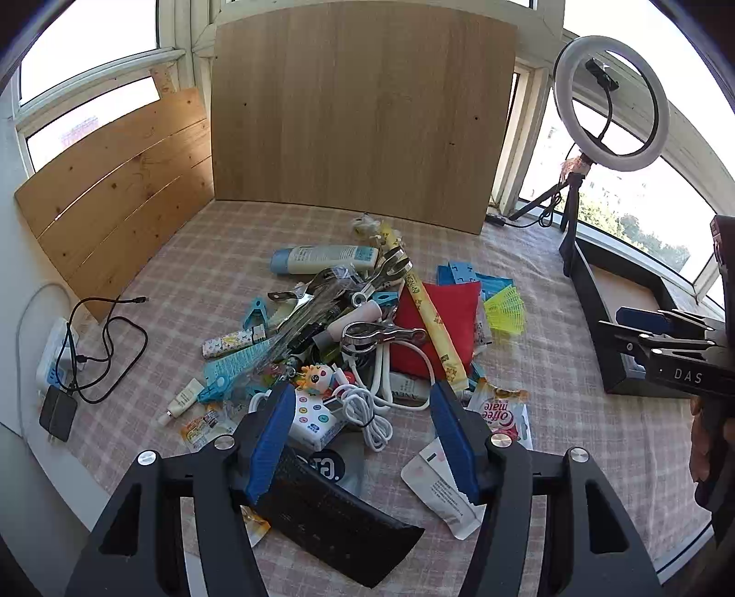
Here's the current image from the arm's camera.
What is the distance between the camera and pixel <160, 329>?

About 12.2 in

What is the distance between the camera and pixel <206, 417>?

About 9.3 in

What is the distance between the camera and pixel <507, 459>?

About 2.5 in

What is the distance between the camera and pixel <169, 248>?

About 16.4 in

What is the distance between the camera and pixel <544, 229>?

About 20.2 in

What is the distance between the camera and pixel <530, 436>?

About 9.4 in

